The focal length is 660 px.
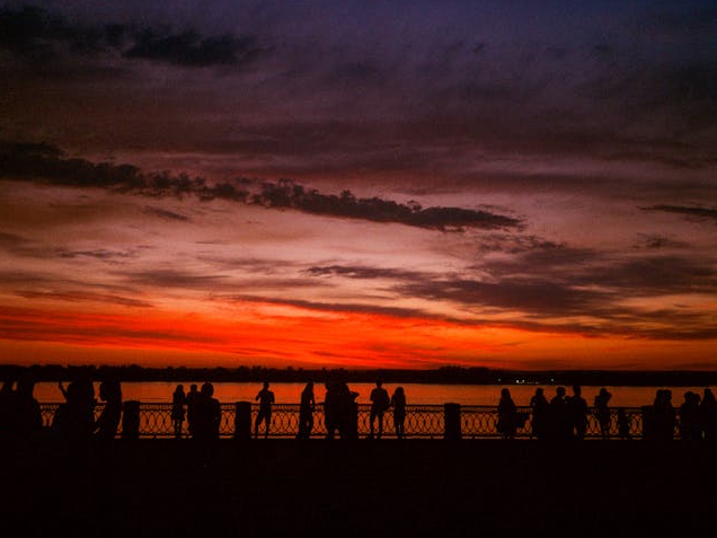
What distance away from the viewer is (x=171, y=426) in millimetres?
42993

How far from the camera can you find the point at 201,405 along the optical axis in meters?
16.6

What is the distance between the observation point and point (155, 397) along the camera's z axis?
254ft

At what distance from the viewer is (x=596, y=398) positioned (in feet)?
78.5

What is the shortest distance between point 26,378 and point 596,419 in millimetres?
20268

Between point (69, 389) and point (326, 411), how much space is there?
707 centimetres

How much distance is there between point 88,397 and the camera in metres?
12.8

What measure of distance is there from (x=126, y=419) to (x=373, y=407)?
26.1 feet

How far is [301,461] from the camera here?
1729 centimetres

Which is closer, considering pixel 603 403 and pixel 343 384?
pixel 343 384

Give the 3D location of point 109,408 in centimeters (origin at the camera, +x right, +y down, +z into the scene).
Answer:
(-574, 322, 1532)

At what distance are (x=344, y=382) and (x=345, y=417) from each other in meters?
0.92

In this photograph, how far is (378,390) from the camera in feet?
74.8

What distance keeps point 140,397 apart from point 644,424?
218ft

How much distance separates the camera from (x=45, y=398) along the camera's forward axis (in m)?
66.5

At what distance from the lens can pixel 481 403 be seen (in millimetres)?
76869

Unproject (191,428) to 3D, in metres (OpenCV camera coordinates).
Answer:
(-4.67, 4.42, 18.52)

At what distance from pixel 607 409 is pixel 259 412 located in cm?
1206

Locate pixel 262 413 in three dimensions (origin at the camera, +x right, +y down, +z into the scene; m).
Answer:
(-3.31, 4.94, 22.82)
